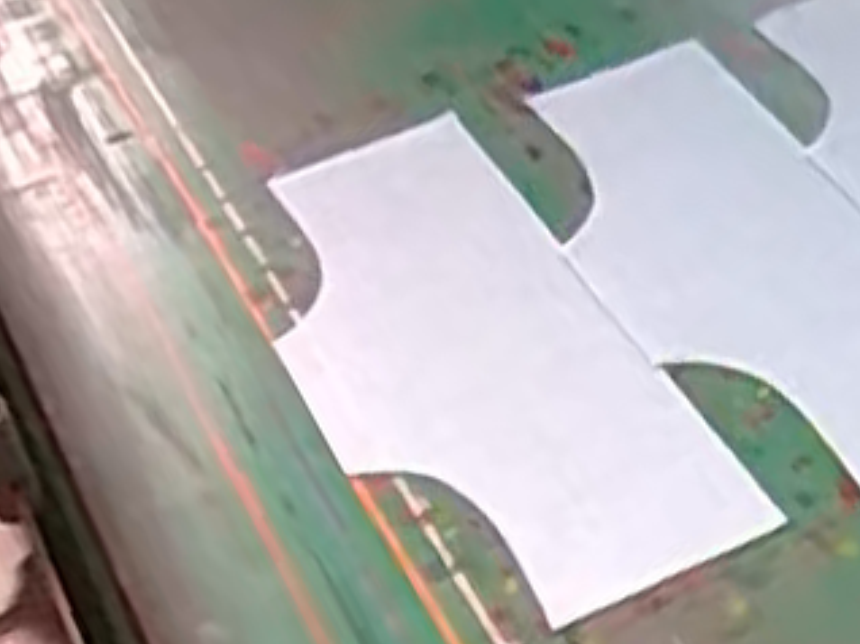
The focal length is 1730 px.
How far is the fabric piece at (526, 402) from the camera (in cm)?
82.4
